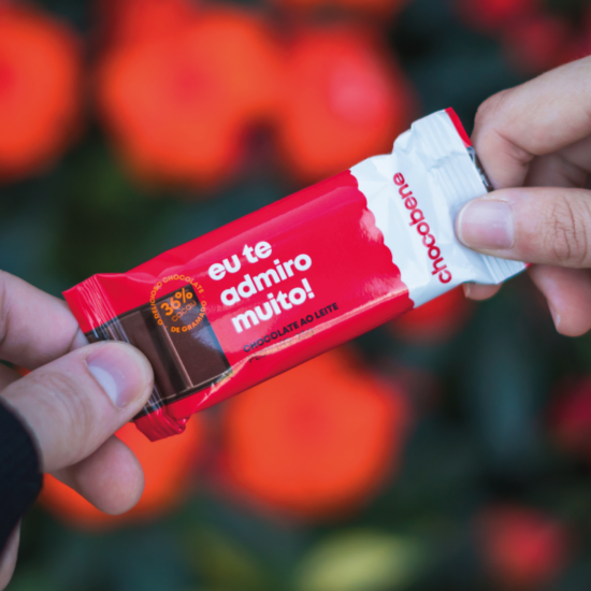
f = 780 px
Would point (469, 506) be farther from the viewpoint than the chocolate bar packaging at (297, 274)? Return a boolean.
true
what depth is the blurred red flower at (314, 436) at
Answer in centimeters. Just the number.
23.3
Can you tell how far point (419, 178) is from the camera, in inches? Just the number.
8.8
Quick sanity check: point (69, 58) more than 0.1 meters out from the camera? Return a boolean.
true
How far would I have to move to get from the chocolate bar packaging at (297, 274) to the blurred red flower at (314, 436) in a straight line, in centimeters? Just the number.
5.0
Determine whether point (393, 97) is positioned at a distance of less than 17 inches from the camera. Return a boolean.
true
